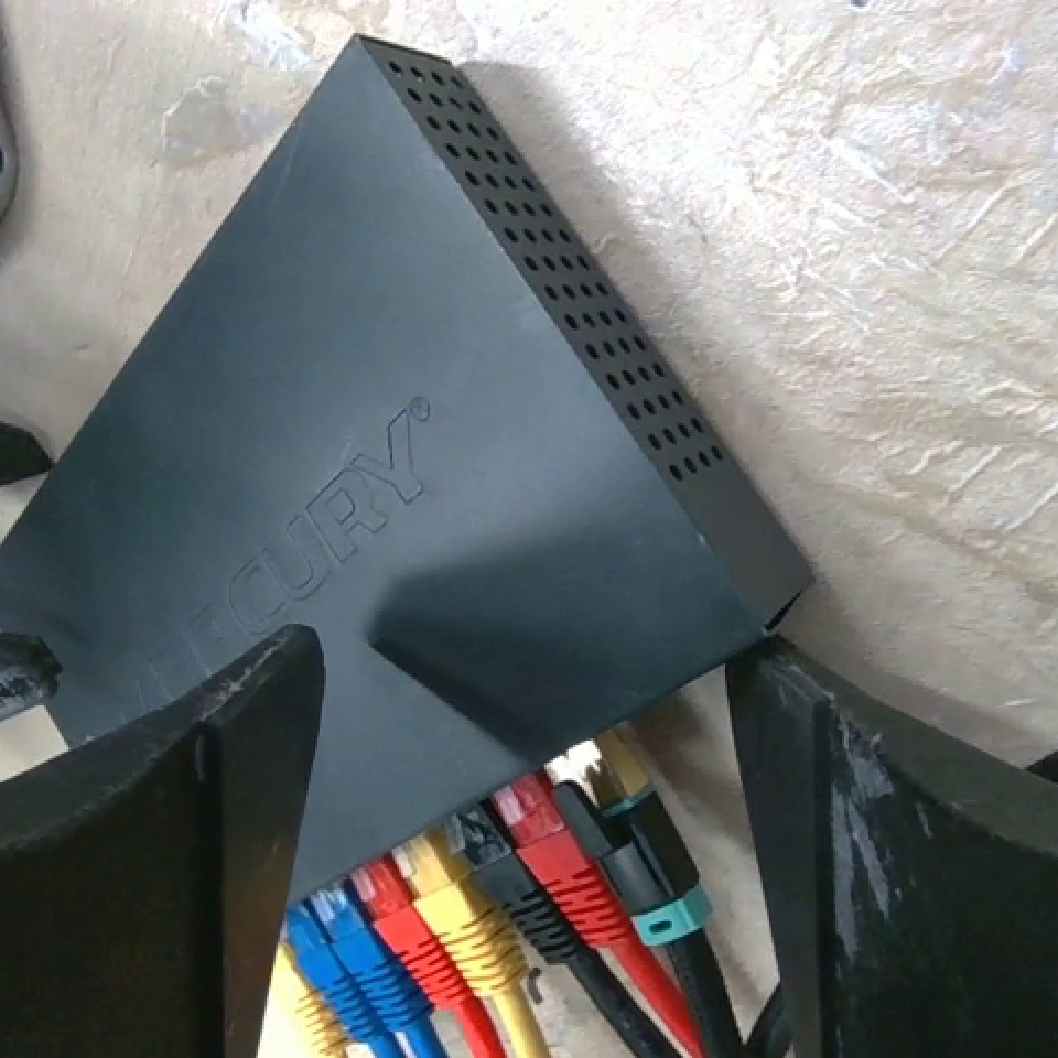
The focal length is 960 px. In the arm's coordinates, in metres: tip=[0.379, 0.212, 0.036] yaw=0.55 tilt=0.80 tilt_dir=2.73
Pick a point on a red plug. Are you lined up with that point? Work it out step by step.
Red plug: at (565, 869)
Where the gripper would land if it went straight down: (521, 711)
Gap right in the picture ≈ 0.005 m
Gap up in the picture ≈ -0.026 m
Picture right, in the arm's axes = (cos(yaw), sin(yaw)) = (cos(0.55), sin(0.55)) = (0.853, 0.523)
Picture up, in the arm's axes = (-sin(yaw), cos(yaw)) = (-0.523, 0.853)
Move = gap right × picture right + gap up × picture up = 0.005 × (0.853, 0.523) + (-0.026) × (-0.523, 0.853) = (0.018, -0.020) m
Goal = tip + move = (0.379, 0.212) + (0.018, -0.020) = (0.397, 0.192) m
Length of the move = √(0.018² + (-0.020)²) = 0.027 m
Lined up (within 0.02 m)? 0.027 ≥ 0.02, so no
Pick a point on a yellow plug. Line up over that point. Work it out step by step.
Yellow plug: at (459, 913)
Where the gripper would land if it went straight down: (521, 711)
Gap right in the picture ≈ -0.017 m
Gap up in the picture ≈ -0.043 m
Picture right, in the arm's axes = (cos(yaw), sin(yaw)) = (cos(0.55), sin(0.55)) = (0.853, 0.523)
Picture up, in the arm's axes = (-sin(yaw), cos(yaw)) = (-0.523, 0.853)
Move = gap right × picture right + gap up × picture up = -0.017 × (0.853, 0.523) + (-0.043) × (-0.523, 0.853) = (0.008, -0.046) m
Goal = tip + move = (0.379, 0.212) + (0.008, -0.046) = (0.387, 0.166) m
Length of the move = √(0.008² + (-0.046)²) = 0.047 m
Lined up to begin with (within 0.02 m)? 0.047 ≥ 0.02, so no
